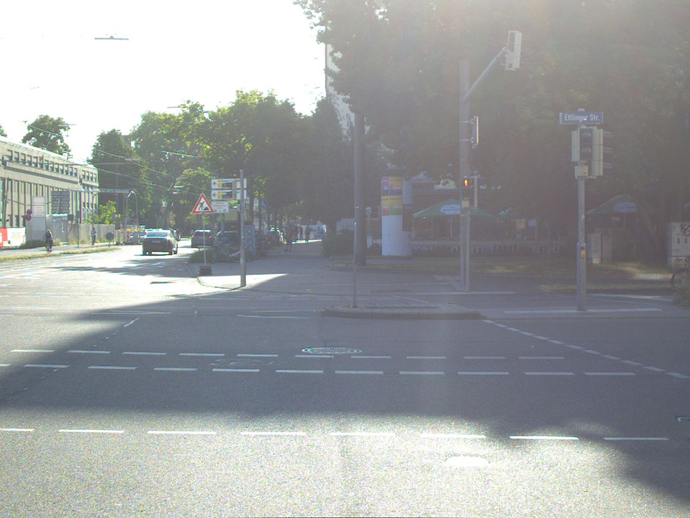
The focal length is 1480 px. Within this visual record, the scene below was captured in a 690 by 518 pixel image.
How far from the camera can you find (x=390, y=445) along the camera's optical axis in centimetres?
1104

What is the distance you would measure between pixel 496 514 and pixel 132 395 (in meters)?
6.36

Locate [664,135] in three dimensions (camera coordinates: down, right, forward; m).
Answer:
(-3.70, 9.65, 44.60)

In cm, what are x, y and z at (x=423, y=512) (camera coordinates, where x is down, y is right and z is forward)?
(143, 45, 842)

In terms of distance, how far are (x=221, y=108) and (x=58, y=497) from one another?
236 feet

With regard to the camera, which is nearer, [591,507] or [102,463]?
[591,507]

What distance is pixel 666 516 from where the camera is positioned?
847 cm

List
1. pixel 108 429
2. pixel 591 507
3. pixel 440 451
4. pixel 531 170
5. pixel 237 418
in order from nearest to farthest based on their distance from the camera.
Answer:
1. pixel 591 507
2. pixel 440 451
3. pixel 108 429
4. pixel 237 418
5. pixel 531 170

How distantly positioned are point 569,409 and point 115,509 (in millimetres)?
6085

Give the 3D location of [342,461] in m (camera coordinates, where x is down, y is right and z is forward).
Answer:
(1.39, -0.02, 10.19)

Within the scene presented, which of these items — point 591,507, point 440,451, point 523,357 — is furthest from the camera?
point 523,357

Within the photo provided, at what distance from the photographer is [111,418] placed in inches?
484

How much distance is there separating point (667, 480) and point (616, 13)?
35.9m

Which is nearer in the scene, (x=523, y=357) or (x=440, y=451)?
(x=440, y=451)

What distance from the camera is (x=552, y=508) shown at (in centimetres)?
867

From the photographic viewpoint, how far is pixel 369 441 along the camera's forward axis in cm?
1113

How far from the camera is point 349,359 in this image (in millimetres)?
17994

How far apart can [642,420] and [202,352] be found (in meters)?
7.21

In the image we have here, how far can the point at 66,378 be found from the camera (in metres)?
15.4

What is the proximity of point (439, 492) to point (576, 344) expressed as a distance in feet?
36.7

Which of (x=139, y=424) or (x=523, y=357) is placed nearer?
(x=139, y=424)

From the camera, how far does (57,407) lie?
13.0m

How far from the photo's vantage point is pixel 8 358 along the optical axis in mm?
17382
